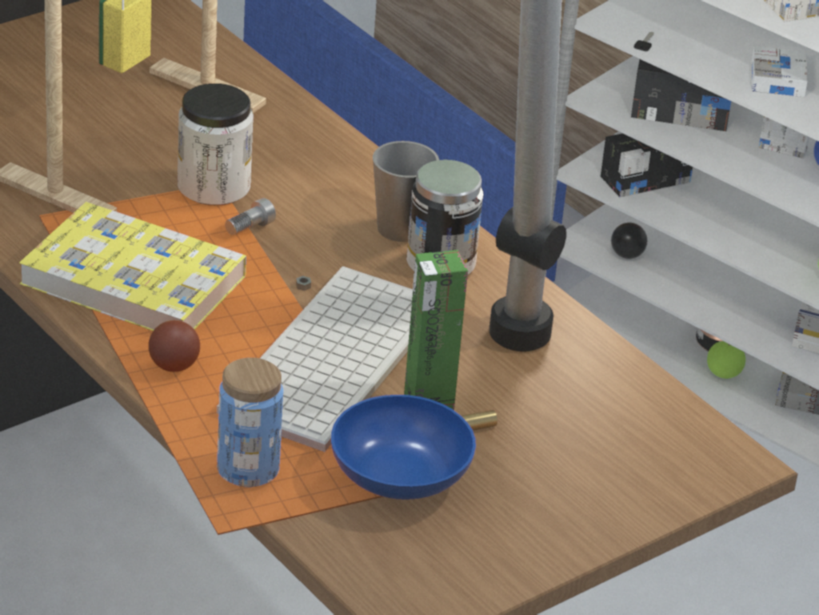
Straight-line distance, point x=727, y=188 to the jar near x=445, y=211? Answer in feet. 3.7
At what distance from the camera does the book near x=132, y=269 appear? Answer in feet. 9.8
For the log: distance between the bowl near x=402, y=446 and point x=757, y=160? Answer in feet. 4.0
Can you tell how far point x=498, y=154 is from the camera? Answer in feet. 13.8
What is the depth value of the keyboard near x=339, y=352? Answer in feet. 9.5
